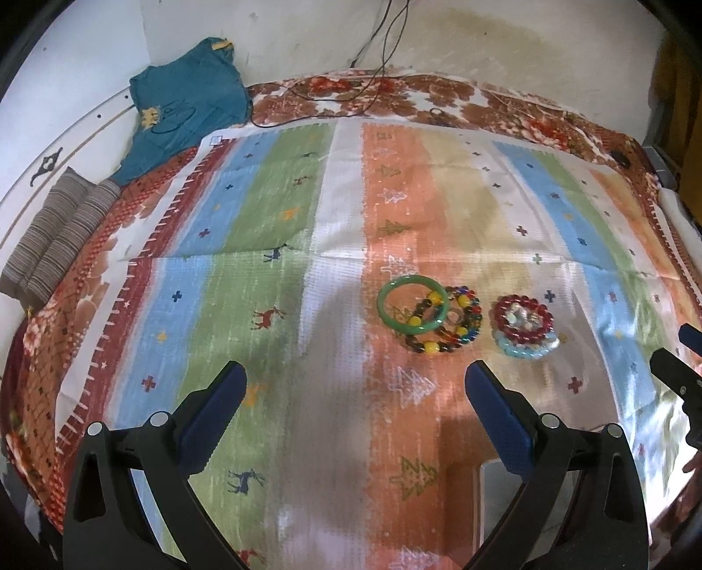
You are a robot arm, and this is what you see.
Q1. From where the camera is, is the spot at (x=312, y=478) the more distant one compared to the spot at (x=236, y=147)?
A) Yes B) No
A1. B)

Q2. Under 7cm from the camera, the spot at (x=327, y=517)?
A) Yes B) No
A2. B)

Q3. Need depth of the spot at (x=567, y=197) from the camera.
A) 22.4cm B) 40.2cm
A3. B)

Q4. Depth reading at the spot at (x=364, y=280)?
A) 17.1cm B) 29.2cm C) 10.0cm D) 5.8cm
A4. B)

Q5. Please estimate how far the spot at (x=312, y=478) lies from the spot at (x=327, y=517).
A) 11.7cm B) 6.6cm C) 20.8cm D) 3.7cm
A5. D)

